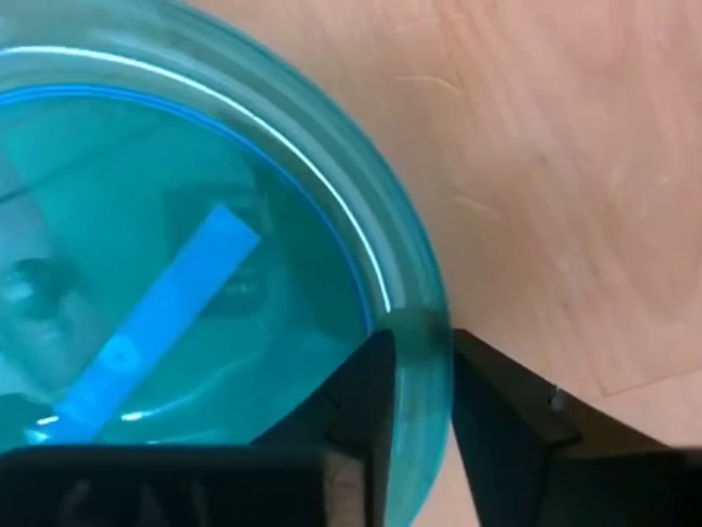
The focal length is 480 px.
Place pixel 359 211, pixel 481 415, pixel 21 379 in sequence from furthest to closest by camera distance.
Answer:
pixel 21 379
pixel 359 211
pixel 481 415

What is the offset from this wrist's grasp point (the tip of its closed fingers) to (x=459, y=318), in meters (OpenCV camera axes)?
(0.010, -0.006, 0.000)

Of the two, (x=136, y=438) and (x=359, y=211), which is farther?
(x=136, y=438)

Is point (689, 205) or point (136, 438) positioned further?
point (136, 438)

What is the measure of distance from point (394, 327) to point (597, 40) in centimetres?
7.0

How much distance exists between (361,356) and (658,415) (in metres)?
0.079

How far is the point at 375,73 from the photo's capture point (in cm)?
9.4

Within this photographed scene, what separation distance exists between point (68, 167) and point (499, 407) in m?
0.099

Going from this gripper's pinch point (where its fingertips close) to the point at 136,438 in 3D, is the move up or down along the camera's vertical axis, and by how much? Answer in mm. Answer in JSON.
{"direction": "down", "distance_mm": 25}

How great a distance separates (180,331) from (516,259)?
78mm

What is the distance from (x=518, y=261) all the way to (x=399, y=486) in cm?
6.2

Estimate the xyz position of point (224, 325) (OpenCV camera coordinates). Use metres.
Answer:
(-0.029, 0.014, 0.110)

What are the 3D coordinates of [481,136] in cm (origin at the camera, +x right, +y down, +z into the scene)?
(2.7, -2.6, 9.6)

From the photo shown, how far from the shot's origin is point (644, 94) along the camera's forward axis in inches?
3.55

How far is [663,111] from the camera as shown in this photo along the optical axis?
91mm

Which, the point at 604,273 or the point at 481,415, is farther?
the point at 604,273

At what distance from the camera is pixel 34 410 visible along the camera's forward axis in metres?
0.122

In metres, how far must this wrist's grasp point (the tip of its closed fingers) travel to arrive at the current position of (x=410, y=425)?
0.019

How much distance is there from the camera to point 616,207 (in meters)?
0.097

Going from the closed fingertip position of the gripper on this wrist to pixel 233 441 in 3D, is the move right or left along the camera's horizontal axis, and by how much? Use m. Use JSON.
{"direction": "left", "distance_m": 0.044}

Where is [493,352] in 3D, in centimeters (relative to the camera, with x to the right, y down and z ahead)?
(2.8, 1.7, 9.1)

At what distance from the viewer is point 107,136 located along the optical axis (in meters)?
0.101

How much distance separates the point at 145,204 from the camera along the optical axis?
104 mm

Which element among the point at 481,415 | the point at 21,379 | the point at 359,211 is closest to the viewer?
the point at 481,415

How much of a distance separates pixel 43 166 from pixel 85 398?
57 mm

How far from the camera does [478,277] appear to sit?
4.15 inches

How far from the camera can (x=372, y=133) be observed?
0.098m
